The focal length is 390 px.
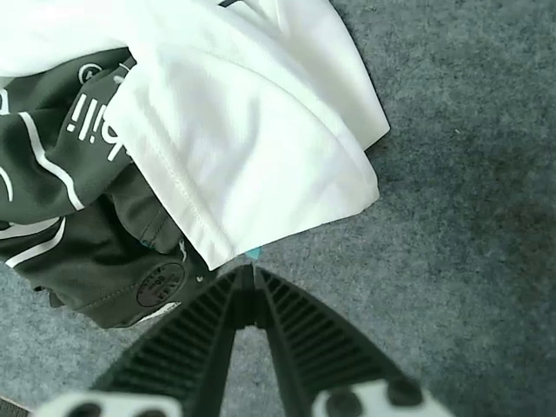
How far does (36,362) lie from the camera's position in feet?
0.92

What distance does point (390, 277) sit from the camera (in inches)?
9.87

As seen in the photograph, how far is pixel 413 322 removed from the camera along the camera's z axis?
0.25 meters

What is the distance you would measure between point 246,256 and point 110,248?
0.08m

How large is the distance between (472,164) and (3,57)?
264mm

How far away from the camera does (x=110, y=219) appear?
22.2 centimetres

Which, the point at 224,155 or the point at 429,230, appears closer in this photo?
the point at 224,155

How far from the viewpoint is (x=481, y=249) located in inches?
9.65

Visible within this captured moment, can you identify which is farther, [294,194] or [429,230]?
[429,230]

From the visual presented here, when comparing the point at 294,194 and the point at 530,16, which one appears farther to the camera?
the point at 530,16

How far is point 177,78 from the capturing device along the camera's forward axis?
0.17m

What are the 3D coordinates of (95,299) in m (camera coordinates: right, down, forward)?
(-0.100, 0.049, 0.217)

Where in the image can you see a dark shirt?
(78,217)

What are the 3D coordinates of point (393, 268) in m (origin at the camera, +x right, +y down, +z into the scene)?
(0.074, 0.037, 0.250)

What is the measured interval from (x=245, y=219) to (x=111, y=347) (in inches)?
5.80

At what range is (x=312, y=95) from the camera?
0.19 meters

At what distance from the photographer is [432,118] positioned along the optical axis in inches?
9.67

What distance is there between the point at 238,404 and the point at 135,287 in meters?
0.11
